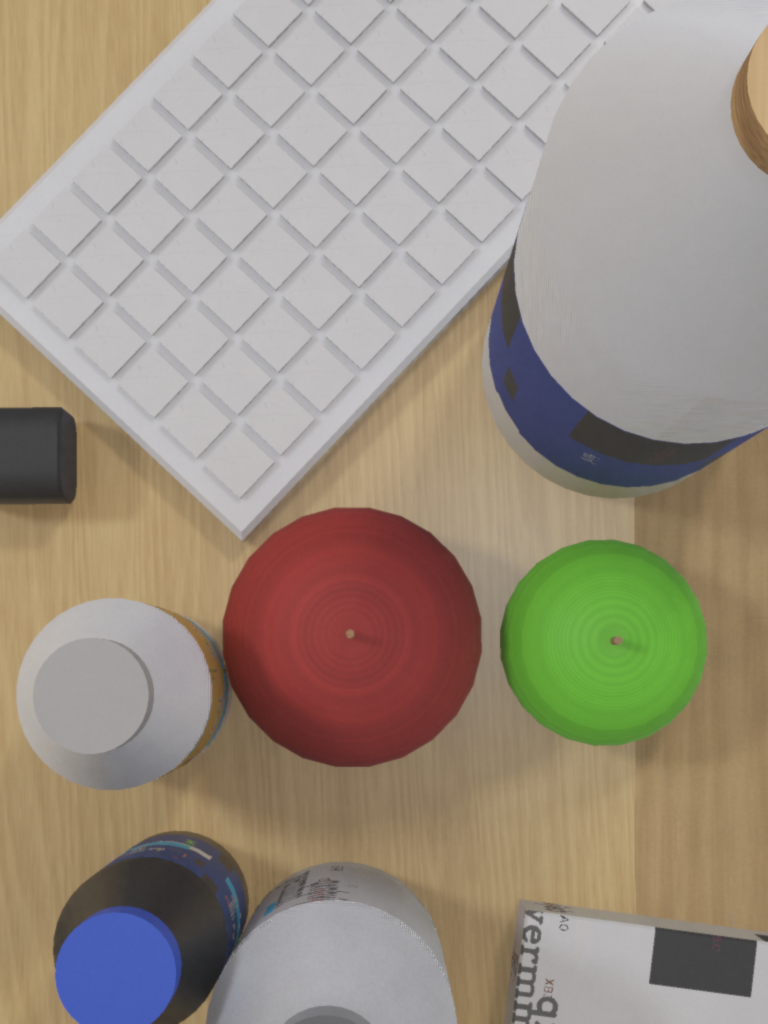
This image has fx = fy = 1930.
(1) Report the depth value at the bottle at (121, 693).
Solution: 19.7 in
(2) What's the depth to the spot at pixel (588, 23)?
Solution: 24.9 in
(3) What's the camera's distance to the spot at pixel (755, 216)?
Solution: 14.1 in
(4) Calculate the distance from the spot at pixel (31, 765) to the bottle at (121, 693).
Solution: 5.5 in
(5) How far into the scene is the spot at pixel (348, 9), counting from the camera?
Solution: 24.9 in
